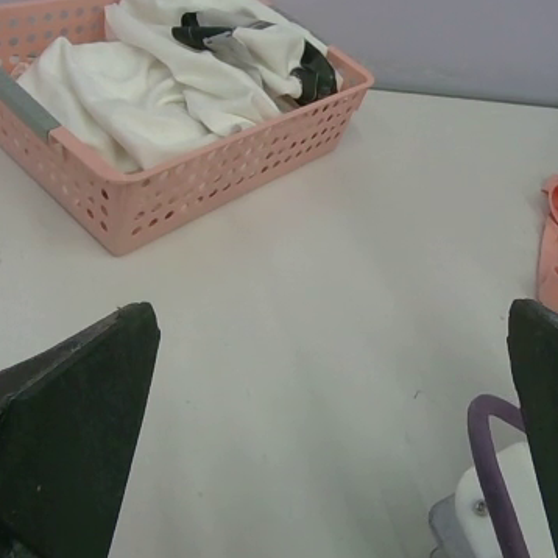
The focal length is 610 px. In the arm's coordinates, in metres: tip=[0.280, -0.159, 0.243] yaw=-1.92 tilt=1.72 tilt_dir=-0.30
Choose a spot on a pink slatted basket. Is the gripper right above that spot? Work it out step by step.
Pink slatted basket: at (128, 209)
Going straight down, the gripper lands: below the picture
Offset right in the picture ≈ -0.085 m
Offset up in the picture ≈ 0.212 m
Picture right, in the arm's axes = (cos(yaw), sin(yaw)) = (cos(-1.92), sin(-1.92)) = (-0.342, -0.940)
Picture up, in the arm's axes = (-sin(yaw), cos(yaw)) = (0.940, -0.342)
Move = offset right × picture right + offset up × picture up = -0.085 × (-0.342, -0.940) + 0.212 × (0.940, -0.342) = (0.228, 0.007) m
New position = tip + move = (0.280, -0.159) + (0.228, 0.007) = (0.508, -0.152) m
Length of the move = √(0.228² + 0.007²) = 0.228 m
Lined up (within 0.02 m)? 0.228 ≥ 0.02, so no
